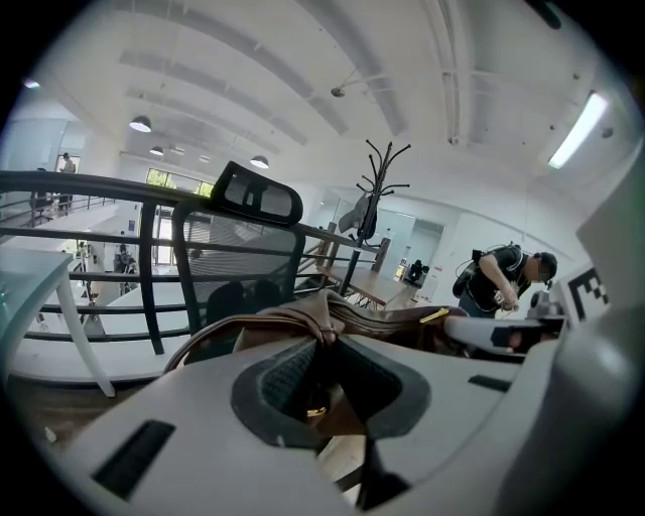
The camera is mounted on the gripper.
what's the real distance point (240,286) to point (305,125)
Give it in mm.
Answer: 4295 mm
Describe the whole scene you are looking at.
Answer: You are in a bright, white-ceilinged indoor space with a brown leather item just beyond your gripper. Behind it are a black mesh chair with a headrest, a dark railing and a black coat stand. On the right, a person in dark clothing and a cap is looking down.
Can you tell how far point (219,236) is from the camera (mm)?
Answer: 415 mm
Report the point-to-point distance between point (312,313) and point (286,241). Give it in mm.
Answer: 556 mm
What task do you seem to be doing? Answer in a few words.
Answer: Handling a brown leather bag
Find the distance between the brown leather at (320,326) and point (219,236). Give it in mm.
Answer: 464 mm
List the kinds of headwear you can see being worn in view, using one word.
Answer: Cap
